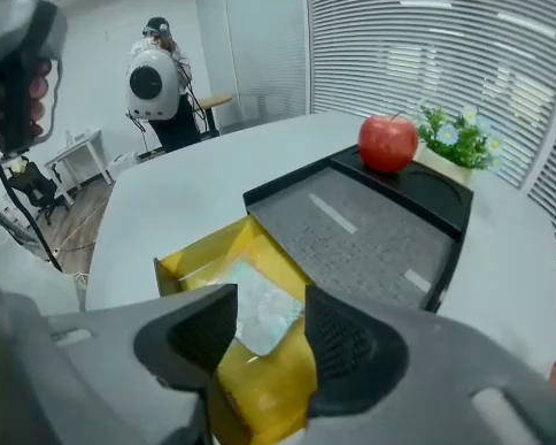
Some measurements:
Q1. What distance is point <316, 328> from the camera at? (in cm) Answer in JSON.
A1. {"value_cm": 9.9}

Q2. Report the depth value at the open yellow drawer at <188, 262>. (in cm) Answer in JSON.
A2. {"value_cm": 19.6}

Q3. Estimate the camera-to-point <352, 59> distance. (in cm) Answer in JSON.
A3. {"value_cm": 57.8}

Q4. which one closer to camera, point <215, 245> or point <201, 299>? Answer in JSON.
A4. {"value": "point <201, 299>"}

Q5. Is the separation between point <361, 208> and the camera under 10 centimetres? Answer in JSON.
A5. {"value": false}

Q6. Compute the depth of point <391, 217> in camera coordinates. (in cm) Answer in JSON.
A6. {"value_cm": 18.0}

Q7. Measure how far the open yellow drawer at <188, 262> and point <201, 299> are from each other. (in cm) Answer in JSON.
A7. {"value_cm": 13.4}

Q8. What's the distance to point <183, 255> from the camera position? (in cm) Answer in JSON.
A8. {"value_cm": 18.5}

